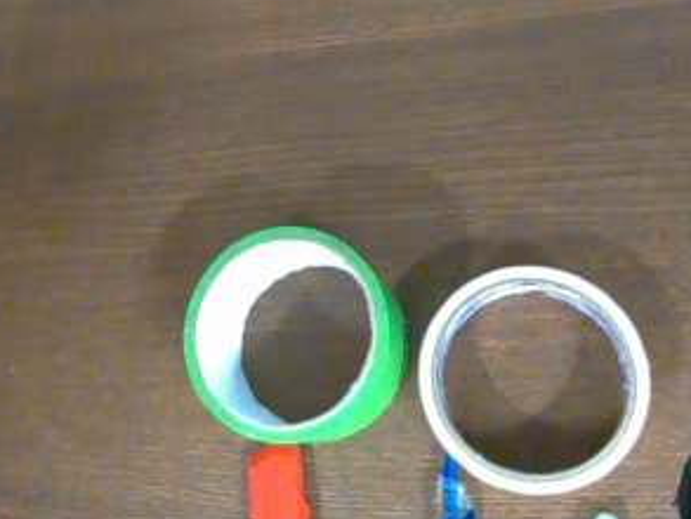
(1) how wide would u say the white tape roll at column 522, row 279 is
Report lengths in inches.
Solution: 3.6 in, roughly.
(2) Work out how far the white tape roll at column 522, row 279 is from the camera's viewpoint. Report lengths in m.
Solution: 0.328 m from the camera.
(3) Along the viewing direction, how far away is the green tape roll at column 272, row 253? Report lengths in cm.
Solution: Looks like 35.0 cm.
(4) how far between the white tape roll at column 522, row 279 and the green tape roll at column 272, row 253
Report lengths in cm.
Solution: It's about 11.1 cm.
